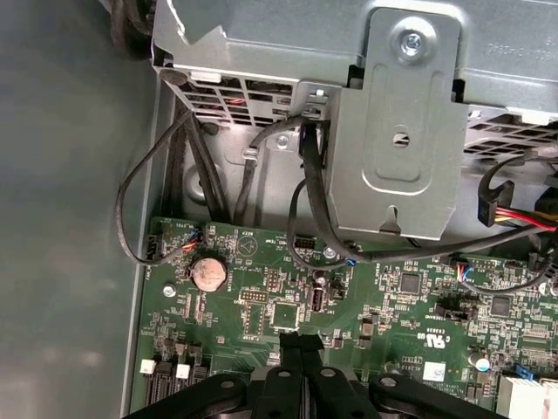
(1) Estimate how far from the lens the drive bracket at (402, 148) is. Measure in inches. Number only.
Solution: 5.0
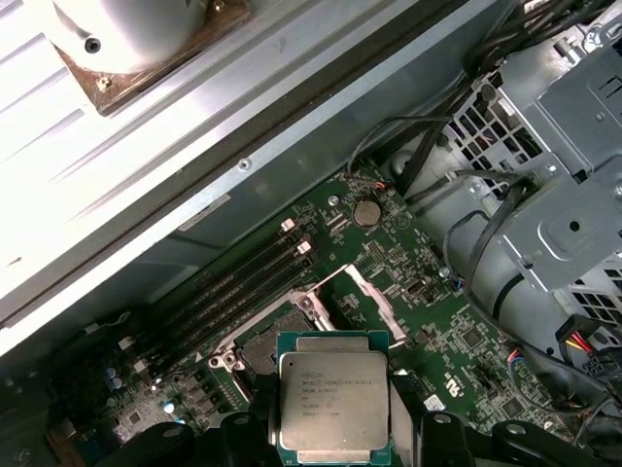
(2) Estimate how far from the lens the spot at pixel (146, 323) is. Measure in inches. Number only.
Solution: 11.6
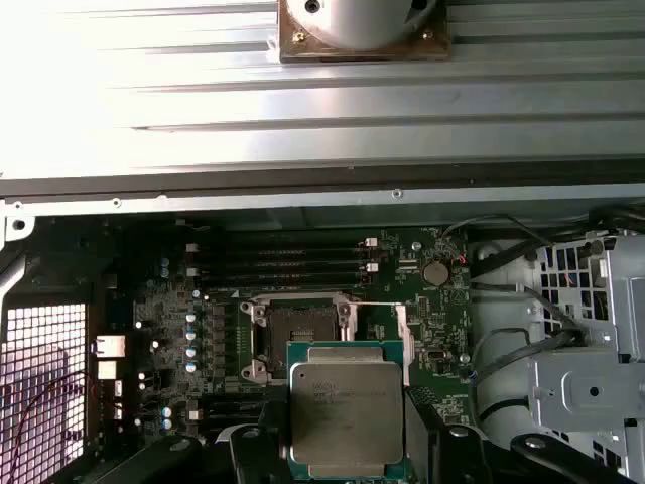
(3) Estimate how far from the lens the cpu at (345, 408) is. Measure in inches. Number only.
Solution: 5.9
